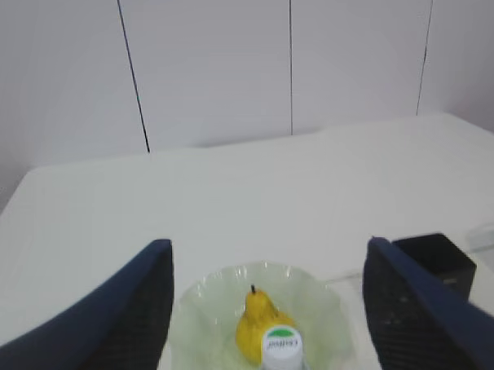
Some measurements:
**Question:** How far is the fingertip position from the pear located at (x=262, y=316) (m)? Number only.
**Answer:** 0.372

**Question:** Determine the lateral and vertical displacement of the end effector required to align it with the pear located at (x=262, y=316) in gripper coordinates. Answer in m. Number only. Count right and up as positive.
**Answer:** (-0.003, -0.260)

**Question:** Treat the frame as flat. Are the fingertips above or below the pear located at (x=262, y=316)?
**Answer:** above

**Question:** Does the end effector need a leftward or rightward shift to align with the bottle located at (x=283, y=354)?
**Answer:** right

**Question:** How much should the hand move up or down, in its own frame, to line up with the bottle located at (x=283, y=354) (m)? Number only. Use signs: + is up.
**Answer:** -0.169

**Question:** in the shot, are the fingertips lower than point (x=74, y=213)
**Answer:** yes

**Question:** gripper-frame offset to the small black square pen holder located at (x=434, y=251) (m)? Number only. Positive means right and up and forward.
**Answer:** (0.212, -0.216, 0.332)

